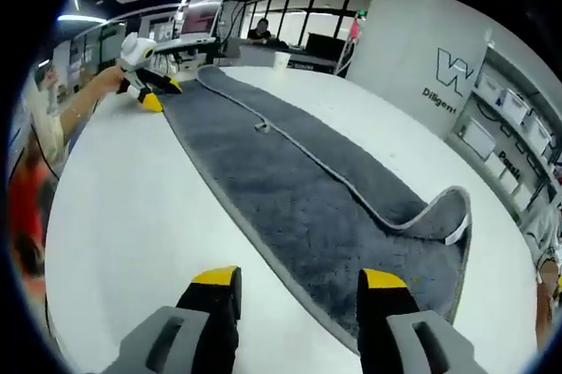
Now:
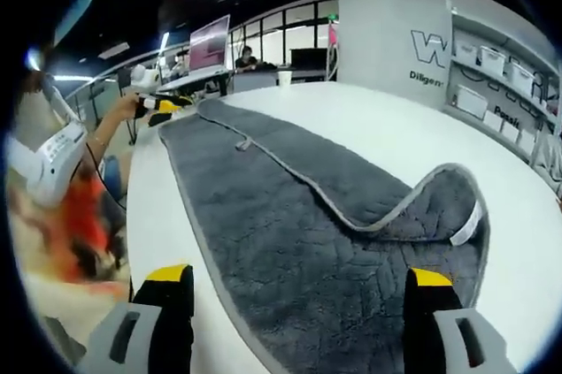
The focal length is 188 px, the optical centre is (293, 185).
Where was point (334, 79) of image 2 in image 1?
[344, 74]
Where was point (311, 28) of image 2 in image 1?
[336, 18]
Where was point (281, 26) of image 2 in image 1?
[306, 8]
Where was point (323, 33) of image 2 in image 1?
[346, 25]
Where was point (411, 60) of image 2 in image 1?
[429, 77]
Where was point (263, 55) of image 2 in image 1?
[280, 32]
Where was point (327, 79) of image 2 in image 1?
[336, 72]
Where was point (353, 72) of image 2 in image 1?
[365, 72]
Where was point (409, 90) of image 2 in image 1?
[417, 107]
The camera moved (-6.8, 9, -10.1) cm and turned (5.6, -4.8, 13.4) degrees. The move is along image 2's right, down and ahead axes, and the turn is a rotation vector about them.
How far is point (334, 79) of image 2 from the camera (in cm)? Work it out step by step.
Match in image 1: (344, 74)
Lens distortion: too large to triangulate
Depth ≈ 255.4 cm
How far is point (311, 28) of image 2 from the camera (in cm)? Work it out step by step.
Match in image 1: (336, 18)
Lens distortion: too large to triangulate
Depth ≈ 297.3 cm
